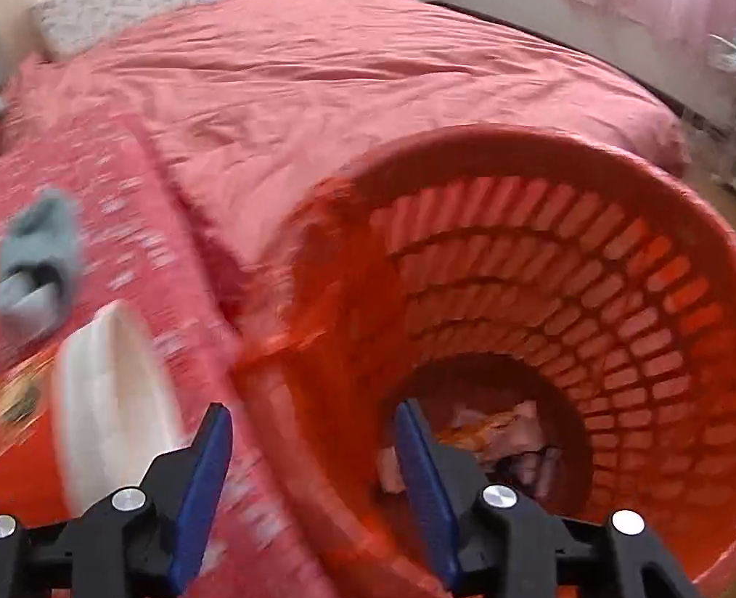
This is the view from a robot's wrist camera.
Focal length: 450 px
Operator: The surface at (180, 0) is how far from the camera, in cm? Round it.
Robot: 144 centimetres.
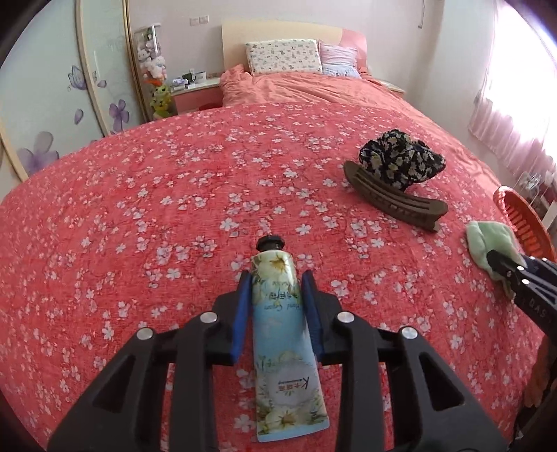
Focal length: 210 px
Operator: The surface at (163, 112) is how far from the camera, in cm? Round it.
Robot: 157 centimetres.
